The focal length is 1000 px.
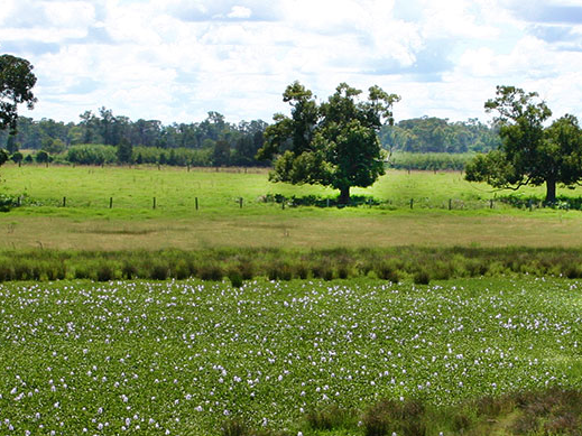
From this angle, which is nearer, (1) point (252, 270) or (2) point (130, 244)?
(1) point (252, 270)

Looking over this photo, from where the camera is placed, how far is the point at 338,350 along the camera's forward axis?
2066 cm

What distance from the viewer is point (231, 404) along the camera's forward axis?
1591 centimetres

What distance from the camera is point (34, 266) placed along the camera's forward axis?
113 feet

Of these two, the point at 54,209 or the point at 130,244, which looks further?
the point at 54,209

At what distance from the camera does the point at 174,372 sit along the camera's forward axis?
18.0m

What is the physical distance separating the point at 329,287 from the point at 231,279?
3761mm

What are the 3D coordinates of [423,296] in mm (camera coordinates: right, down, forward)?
(3969, 2359, 29872)

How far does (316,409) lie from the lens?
15.6 m

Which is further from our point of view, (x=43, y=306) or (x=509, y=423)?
(x=43, y=306)

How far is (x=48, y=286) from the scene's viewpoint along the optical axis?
30.7 m

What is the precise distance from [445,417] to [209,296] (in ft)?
48.1

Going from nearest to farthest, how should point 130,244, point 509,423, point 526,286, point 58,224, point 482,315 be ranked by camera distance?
point 509,423
point 482,315
point 526,286
point 130,244
point 58,224

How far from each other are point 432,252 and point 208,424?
2934 centimetres

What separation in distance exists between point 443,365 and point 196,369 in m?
4.79

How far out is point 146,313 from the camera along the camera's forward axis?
24863 mm

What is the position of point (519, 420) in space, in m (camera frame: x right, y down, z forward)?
(3.31, 2.94, 14.34)

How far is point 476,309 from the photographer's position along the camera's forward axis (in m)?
26.9

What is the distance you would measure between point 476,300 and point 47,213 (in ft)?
158

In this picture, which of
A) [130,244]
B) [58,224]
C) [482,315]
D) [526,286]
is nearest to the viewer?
[482,315]

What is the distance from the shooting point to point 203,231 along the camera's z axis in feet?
193

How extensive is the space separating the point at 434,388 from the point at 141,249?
2749 centimetres

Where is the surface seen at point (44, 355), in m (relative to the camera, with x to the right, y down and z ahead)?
(-4.76, 2.66, 19.16)
